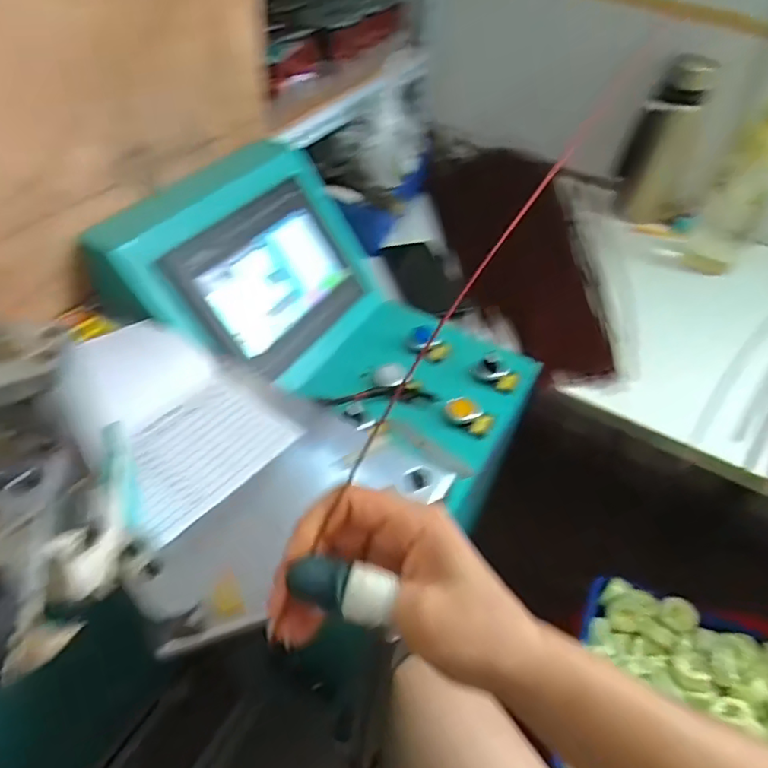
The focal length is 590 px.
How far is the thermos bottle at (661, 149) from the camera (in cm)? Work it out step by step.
Endpoints: (685, 53), (638, 224)
Physical size ≈ 26.4 cm
Size in the image = √((685 - 638)² + (224 - 53)²) = 177 px
Distance = focal length × physical size / size in the image = 590 × 26.4 / 177 = 88.0 cm
